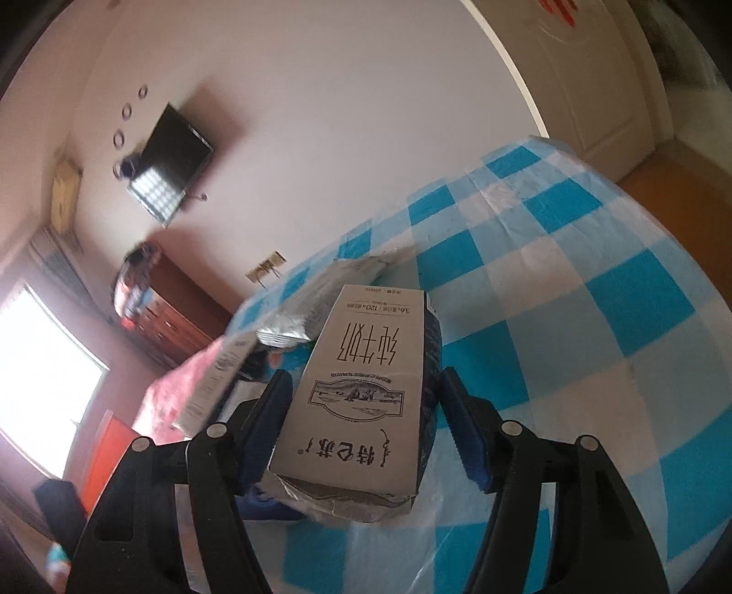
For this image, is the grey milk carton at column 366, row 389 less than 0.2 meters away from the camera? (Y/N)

Y

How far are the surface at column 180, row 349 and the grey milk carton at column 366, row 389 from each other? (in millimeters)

approx 2595 millimeters

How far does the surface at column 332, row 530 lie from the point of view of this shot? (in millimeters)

Around 132 millimeters.

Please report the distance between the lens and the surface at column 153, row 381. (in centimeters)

Depth: 213.8 centimeters.

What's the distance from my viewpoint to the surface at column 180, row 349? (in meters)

The surface at column 180, row 349 sits about 2.071 meters away.

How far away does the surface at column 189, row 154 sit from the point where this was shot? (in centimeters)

Looks like 110.6 centimeters.

